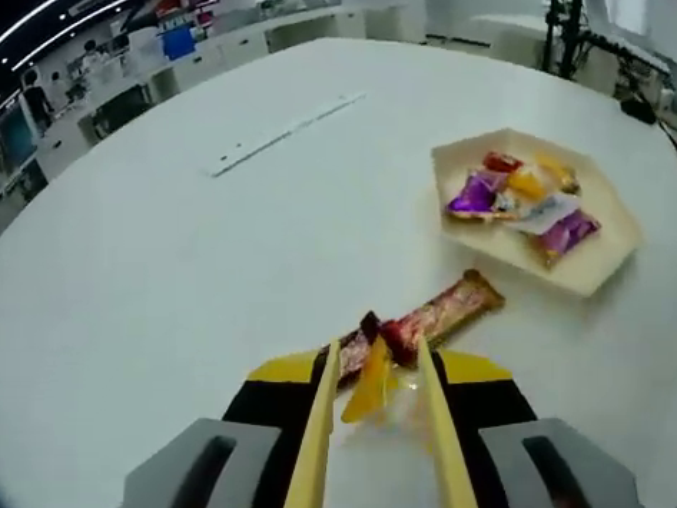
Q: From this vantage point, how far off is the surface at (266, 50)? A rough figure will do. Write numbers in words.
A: One hundred ninety-seven centimetres.
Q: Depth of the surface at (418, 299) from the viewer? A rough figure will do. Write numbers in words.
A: Twenty-one centimetres.
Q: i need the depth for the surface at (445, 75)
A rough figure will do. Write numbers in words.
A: Fifty-one centimetres.
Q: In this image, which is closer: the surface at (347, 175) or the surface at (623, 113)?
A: The surface at (347, 175).
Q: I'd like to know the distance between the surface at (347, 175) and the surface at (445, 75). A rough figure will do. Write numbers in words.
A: Forty centimetres.
